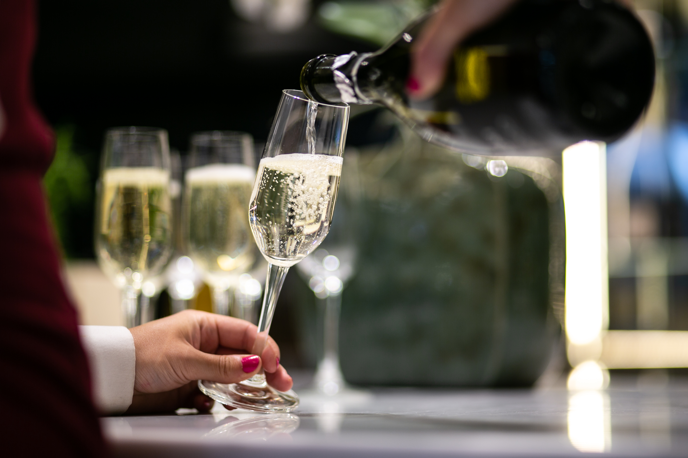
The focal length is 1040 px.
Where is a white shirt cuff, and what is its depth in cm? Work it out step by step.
Pixel: (110, 366)
Endpoints: (104, 326), (117, 412)
Apparent span = sqrt((117 - 104)^2 + (412 - 326)^2) = 87 px
Actual span ≈ 6.5 cm
Distance from the camera = focal length * actual span / apparent span = 1040 * 6.5 / 87 = 77.7 cm
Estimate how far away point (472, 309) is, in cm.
114.2
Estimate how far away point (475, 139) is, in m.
0.992
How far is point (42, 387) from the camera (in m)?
0.551
